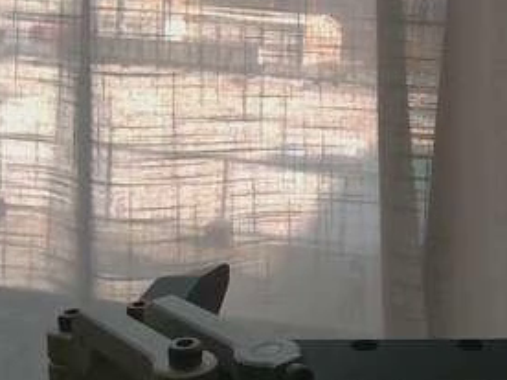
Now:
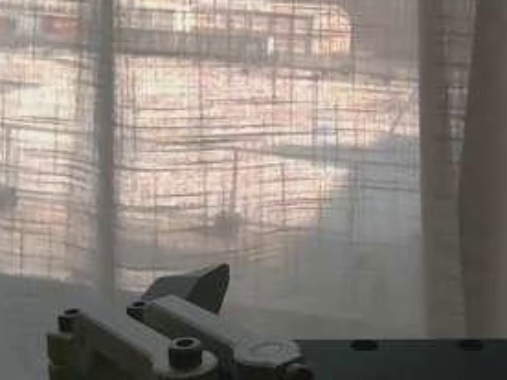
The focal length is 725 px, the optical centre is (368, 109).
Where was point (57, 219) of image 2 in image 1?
[39, 231]
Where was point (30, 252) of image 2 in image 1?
[12, 263]
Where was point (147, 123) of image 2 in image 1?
[123, 141]
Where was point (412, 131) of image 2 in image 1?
[375, 147]
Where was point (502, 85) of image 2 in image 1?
[460, 103]
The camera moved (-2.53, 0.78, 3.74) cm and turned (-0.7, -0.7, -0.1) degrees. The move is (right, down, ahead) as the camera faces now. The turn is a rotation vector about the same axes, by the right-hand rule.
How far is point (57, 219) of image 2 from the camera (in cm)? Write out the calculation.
Same point in image 1: (39, 231)
Lens distortion: small
Corrected for the turn = (39, 231) rotated by (0.7, 0.7, 0.1) degrees = (50, 221)
Parallax in x = 50 − 57 = -7 px, too small to triangulate
Estimated depth ≈ 75.8 cm
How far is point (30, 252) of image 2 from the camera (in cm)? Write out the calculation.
Same point in image 1: (12, 263)
Lens distortion: small
Corrected for the turn = (12, 263) rotated by (0.7, 0.7, 0.1) degrees = (24, 252)
Parallax in x = 24 − 30 = -6 px, too small to triangulate
Estimated depth ≈ 76.6 cm
